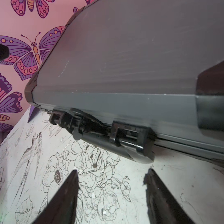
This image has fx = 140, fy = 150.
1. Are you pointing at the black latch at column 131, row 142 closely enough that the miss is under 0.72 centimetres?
No
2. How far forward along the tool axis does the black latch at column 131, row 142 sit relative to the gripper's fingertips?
Something like 2.2 centimetres.
